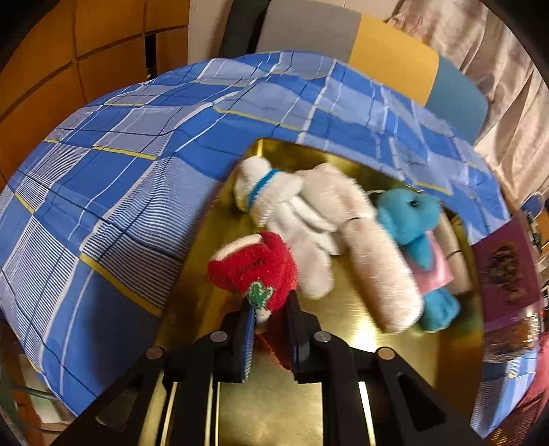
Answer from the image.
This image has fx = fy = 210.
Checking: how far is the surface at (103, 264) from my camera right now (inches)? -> Maybe 5.9 inches.
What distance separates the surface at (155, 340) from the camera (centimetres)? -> Approximately 9.5 centimetres.
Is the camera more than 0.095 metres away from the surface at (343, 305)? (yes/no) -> yes
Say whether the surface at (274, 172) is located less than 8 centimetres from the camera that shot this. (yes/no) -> no
